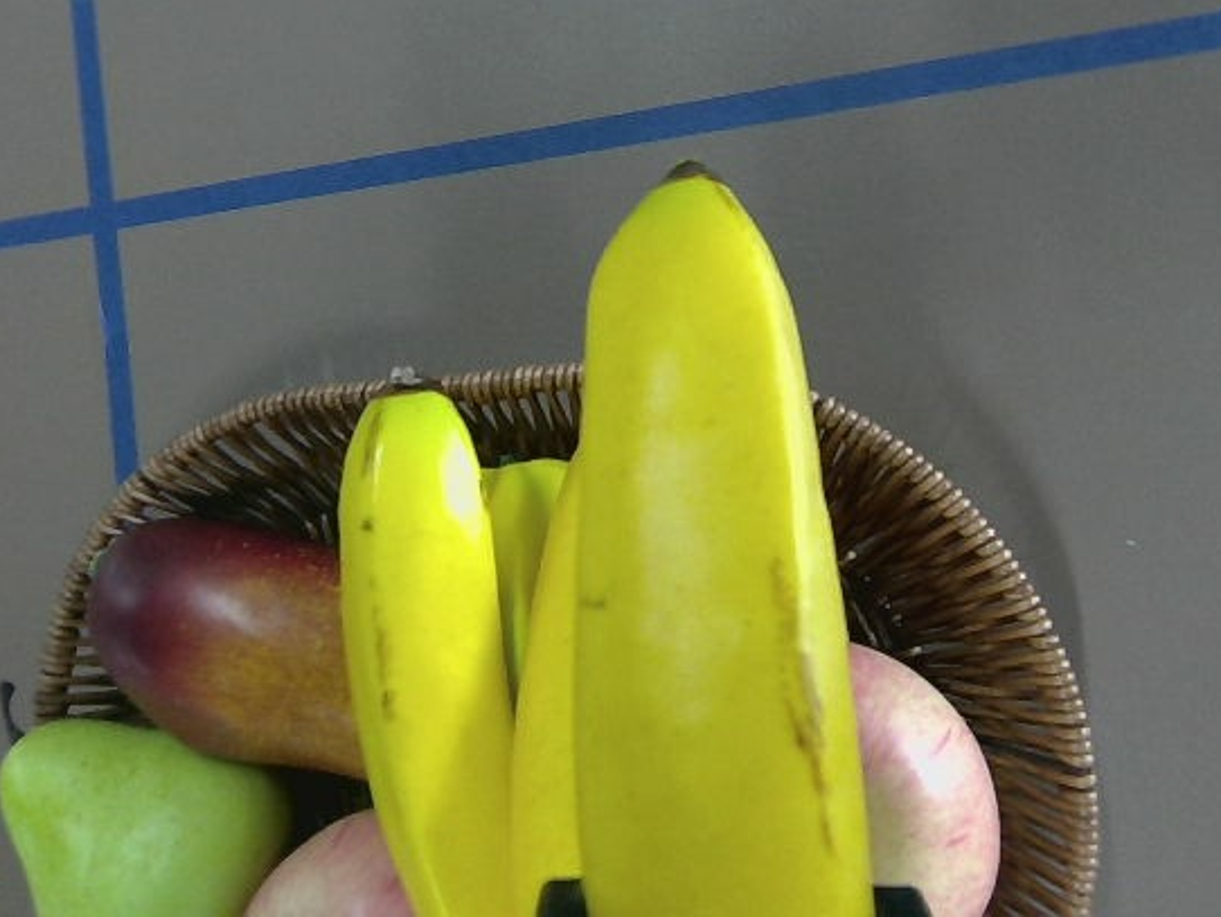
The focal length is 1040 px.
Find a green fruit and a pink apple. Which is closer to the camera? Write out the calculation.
Green fruit: at (131, 825), depth ≈ 28.6 cm
Pink apple: at (933, 809), depth ≈ 22.9 cm
Comparison: 22.9 < 28.6
Closer to the camera: pink apple
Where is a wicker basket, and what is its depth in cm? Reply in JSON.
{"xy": [938, 591], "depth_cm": 28.3}
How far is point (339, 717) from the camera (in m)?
0.281
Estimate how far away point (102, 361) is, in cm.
37.4
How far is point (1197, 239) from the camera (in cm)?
29.1
